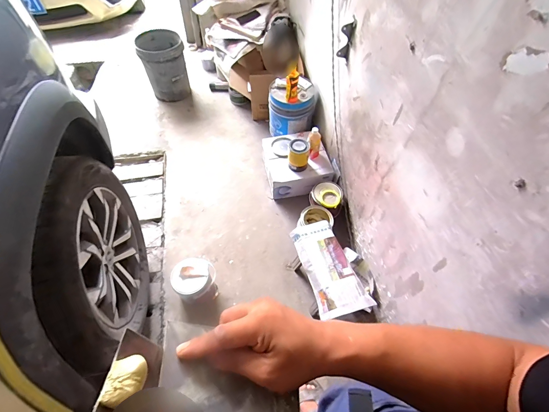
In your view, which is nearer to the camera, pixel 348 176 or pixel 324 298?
pixel 324 298

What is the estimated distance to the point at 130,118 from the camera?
6.762 ft

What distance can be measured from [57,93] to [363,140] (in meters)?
1.062

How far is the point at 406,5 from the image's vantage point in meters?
0.824

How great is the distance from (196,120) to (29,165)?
1.509 meters

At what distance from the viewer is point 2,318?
50.7 centimetres

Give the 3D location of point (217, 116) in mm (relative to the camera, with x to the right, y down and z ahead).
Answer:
(-412, -646, 2082)

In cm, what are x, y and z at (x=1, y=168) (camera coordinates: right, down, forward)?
(-53.6, -7.3, 56.5)

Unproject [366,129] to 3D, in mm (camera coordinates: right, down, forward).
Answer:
(373, -308, 1164)

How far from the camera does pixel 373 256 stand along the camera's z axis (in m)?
1.270

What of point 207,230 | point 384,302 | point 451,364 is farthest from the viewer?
point 207,230

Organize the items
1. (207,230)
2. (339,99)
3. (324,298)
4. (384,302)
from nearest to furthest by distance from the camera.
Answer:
(324,298) → (384,302) → (339,99) → (207,230)

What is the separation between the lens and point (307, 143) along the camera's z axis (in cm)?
147.6

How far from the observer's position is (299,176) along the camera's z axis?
1.525 metres

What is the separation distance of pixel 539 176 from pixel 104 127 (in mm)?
1479

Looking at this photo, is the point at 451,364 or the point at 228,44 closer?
the point at 451,364

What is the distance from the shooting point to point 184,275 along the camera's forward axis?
1189 mm

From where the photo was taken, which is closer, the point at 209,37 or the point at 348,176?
the point at 348,176

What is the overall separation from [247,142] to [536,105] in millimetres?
1590

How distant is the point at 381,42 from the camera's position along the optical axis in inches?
37.99

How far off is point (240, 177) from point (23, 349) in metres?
1.300

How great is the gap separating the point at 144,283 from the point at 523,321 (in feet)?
4.296

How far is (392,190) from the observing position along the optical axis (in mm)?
1031
